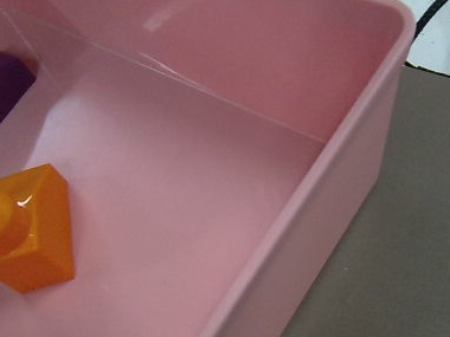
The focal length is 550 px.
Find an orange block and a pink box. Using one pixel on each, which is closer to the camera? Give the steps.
Orange block: pixel (18, 225), depth ≈ 24.9 cm
Pink box: pixel (212, 95), depth ≈ 32.4 cm
Compare the depths: 24.9 < 32.4
Answer: orange block
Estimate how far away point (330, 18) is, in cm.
22.3
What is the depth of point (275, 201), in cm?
28.8
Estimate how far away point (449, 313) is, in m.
0.252
